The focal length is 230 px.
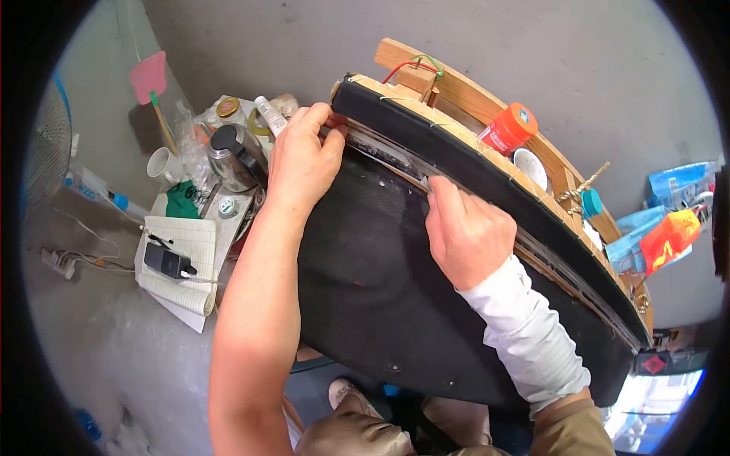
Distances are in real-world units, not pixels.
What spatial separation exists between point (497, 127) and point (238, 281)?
32.7 cm

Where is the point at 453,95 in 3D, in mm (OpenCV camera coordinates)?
(114, -191, 296)

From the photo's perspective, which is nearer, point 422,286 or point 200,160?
point 422,286

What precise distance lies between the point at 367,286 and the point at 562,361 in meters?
0.253

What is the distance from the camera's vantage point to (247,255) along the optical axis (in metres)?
0.176

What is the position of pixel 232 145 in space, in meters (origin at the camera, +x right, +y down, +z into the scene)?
(-0.263, -0.144, 0.350)

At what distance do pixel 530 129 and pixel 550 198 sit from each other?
8.7 cm

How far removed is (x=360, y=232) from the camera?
24.9 cm

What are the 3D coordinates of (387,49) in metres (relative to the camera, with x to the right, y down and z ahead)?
(0.016, -0.254, 0.269)

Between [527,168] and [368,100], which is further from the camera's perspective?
[527,168]

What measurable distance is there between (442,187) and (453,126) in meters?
0.065

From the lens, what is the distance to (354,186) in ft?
0.860

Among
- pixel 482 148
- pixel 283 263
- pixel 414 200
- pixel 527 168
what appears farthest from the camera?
pixel 527 168

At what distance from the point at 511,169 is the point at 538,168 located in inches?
5.49

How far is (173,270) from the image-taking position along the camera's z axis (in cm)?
34.3

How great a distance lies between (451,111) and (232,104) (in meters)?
0.434

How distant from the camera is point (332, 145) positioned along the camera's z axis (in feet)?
0.736

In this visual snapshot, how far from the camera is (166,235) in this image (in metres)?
0.387

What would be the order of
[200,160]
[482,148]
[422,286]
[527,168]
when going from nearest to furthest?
1. [482,148]
2. [422,286]
3. [527,168]
4. [200,160]

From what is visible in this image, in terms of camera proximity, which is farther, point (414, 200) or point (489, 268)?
point (414, 200)

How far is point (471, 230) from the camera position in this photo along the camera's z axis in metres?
0.183

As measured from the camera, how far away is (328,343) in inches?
8.50

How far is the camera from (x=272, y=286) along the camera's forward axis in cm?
17.3
